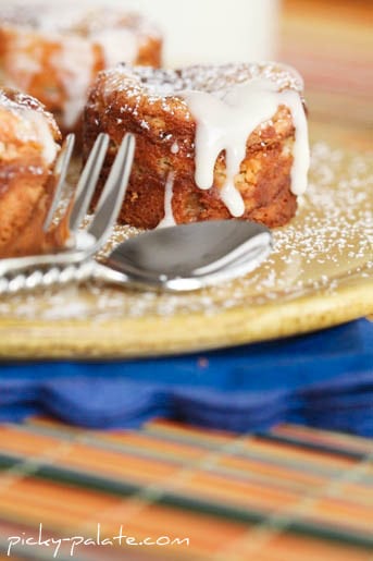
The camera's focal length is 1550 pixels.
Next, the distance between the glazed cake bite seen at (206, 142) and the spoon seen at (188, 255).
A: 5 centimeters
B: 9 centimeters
A: 5 centimeters
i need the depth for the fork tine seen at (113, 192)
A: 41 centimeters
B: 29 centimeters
A: 41 centimeters
